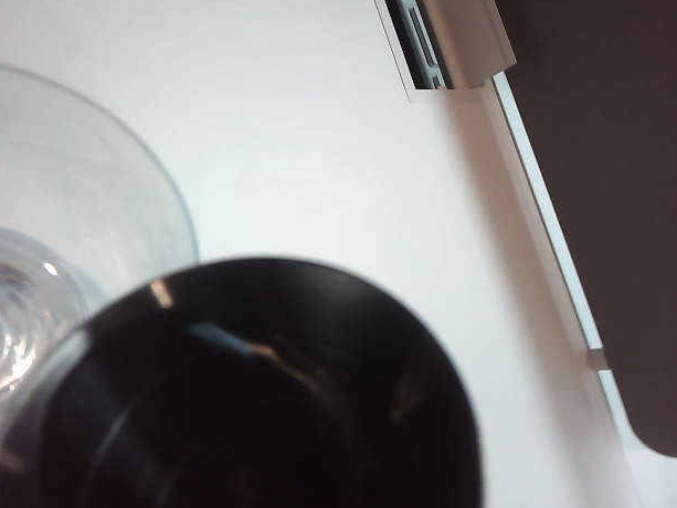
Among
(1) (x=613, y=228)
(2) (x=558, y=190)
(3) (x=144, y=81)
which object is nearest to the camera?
(3) (x=144, y=81)

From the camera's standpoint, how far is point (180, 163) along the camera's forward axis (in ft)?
1.020

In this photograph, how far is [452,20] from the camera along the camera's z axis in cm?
52.4

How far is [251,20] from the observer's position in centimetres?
37.3

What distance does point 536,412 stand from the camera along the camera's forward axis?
0.465m

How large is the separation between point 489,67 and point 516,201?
0.460 feet

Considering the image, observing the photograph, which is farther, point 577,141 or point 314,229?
point 577,141

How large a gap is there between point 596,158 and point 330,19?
28.2cm

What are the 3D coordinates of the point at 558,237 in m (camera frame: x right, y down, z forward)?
(0.242, -0.018, 0.550)

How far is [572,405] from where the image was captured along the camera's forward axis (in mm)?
503

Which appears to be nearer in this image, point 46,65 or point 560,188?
point 46,65

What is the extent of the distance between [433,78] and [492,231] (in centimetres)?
16.1

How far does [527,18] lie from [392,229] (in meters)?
0.274

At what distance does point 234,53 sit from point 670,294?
431 millimetres

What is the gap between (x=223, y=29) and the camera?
356 millimetres

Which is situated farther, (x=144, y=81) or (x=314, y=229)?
(x=314, y=229)

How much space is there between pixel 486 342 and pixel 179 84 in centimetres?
32.4

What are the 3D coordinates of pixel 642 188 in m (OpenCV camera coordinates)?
(0.277, -0.060, 0.456)

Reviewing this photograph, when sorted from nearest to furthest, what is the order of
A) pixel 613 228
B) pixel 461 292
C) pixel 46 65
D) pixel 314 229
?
pixel 46 65, pixel 314 229, pixel 461 292, pixel 613 228

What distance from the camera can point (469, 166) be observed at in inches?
19.52

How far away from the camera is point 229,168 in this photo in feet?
1.086

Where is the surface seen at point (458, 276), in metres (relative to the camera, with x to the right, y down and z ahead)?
(0.107, 0.020, 0.444)

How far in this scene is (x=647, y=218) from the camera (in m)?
0.458
